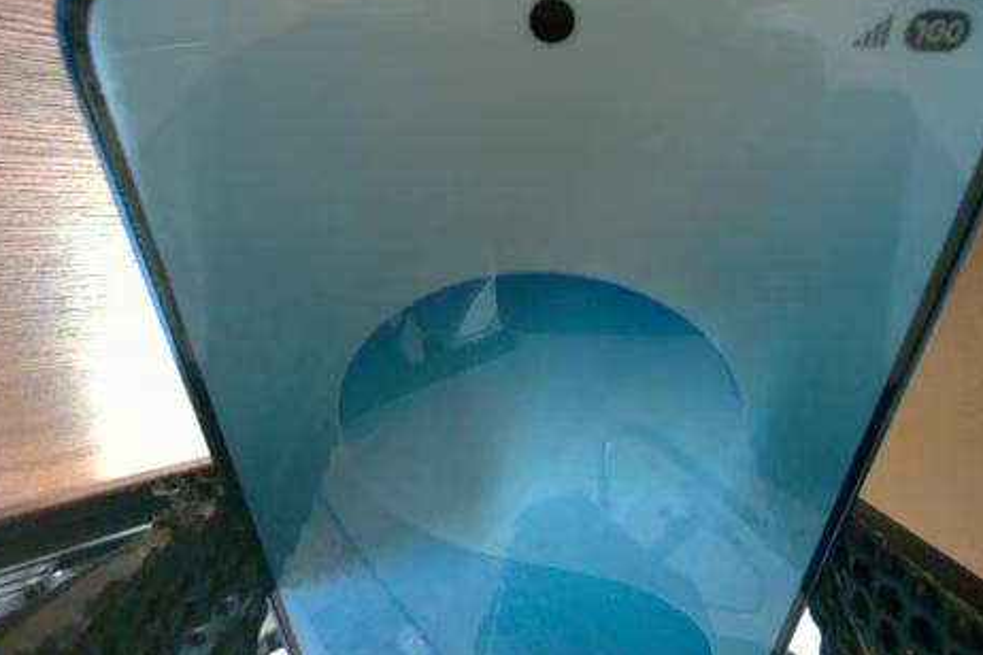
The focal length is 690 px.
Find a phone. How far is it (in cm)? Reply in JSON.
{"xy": [552, 181], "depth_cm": 5.8}
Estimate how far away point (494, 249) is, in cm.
6.1
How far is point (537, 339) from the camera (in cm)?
6.7
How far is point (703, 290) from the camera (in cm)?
6.5
